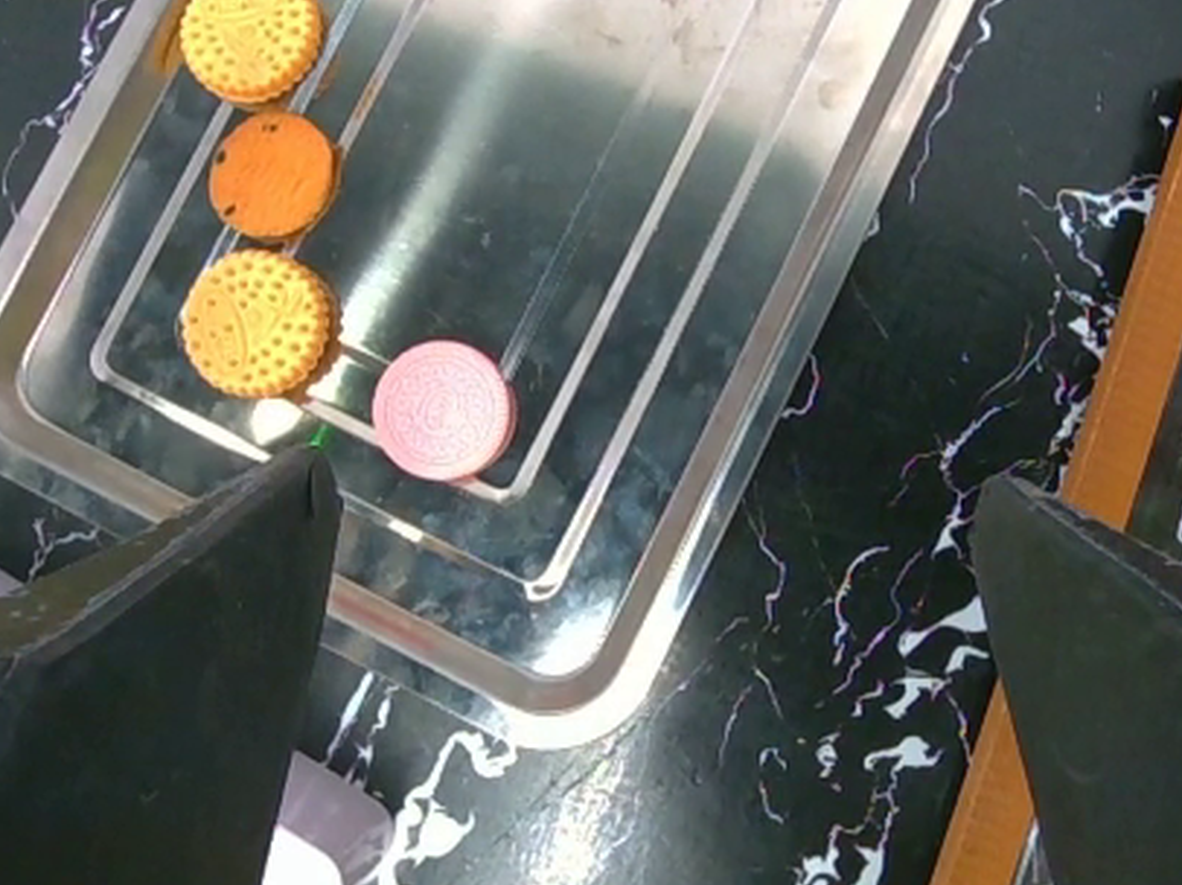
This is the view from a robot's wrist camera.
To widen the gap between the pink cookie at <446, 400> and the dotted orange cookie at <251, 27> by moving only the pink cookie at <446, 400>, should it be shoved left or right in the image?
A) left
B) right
B
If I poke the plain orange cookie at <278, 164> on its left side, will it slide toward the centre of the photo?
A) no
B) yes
B
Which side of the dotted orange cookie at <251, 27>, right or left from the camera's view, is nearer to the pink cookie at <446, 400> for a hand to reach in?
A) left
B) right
B
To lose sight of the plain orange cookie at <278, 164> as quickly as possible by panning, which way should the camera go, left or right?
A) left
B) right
B
